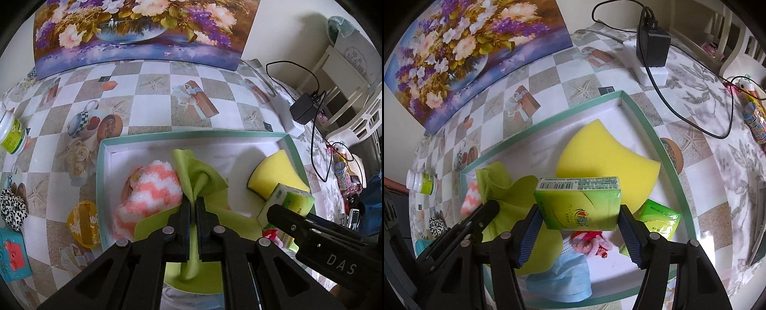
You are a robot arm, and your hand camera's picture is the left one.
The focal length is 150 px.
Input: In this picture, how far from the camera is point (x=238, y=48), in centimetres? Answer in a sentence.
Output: Point (x=238, y=48) is at a depth of 26.9 centimetres.
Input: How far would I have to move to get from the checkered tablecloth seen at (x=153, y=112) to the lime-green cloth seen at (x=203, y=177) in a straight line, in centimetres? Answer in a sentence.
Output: In the real scene, the checkered tablecloth seen at (x=153, y=112) and the lime-green cloth seen at (x=203, y=177) are separated by 13.8 centimetres, point to point.
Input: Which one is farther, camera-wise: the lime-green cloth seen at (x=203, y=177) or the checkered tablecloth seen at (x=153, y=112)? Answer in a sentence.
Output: For the lime-green cloth seen at (x=203, y=177) versus the checkered tablecloth seen at (x=153, y=112), the deeper object is the checkered tablecloth.
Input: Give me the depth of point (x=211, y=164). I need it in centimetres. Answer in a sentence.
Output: Looking through the camera, point (x=211, y=164) is about 18.9 centimetres away.
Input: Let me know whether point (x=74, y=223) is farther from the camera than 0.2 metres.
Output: no
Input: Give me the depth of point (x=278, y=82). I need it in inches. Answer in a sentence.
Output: From the lens, point (x=278, y=82) is about 15.3 inches away.
